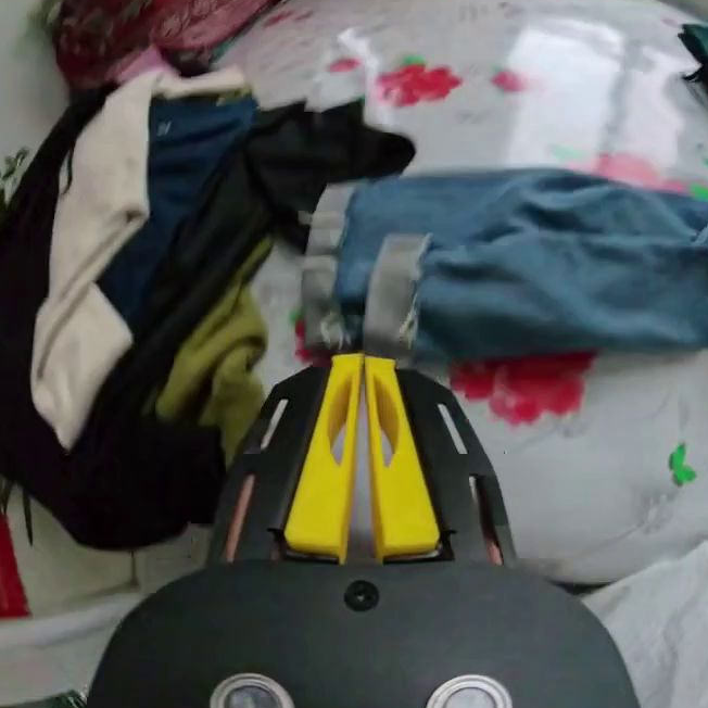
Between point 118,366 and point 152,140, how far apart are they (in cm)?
35.4

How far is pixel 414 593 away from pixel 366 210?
0.320 metres

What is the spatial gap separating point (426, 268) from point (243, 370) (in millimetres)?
205

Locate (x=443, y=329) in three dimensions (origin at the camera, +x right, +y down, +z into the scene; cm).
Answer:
(7.6, -2.1, 25.1)

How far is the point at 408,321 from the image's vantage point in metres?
0.252

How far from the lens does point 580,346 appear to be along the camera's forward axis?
0.717 feet

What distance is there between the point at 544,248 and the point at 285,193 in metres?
0.311

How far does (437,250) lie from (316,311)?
0.129 m

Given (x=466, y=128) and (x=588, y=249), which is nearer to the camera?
(x=588, y=249)

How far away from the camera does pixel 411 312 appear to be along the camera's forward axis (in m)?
0.251

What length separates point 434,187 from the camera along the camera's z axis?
0.295 metres

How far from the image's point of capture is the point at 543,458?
0.224 metres

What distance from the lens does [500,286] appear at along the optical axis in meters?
0.230

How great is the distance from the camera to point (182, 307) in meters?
0.320

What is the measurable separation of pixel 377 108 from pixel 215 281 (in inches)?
14.54

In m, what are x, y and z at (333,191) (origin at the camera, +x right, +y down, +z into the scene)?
(-0.024, -0.184, 0.318)

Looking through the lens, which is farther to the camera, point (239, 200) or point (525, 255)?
point (239, 200)

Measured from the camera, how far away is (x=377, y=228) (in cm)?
29.3

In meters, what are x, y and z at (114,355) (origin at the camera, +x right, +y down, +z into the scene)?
(-0.273, 0.001, 0.286)

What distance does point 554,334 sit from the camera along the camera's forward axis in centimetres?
21.8

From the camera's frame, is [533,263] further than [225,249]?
No
